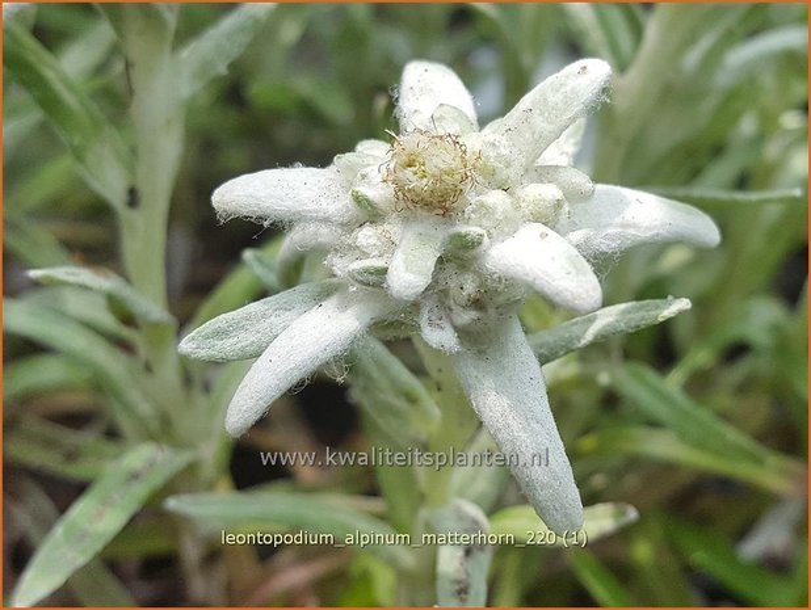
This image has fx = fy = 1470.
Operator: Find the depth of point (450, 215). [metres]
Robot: roughly 0.111 m
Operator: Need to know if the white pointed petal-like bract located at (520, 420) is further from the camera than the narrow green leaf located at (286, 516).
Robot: no
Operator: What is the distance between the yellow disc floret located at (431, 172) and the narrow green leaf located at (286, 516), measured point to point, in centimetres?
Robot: roughly 4.2 cm
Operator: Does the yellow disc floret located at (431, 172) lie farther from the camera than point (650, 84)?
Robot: no
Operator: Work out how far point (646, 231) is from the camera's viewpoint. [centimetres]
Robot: roughly 11.7 cm
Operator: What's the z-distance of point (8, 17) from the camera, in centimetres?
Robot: roughly 12.8 cm
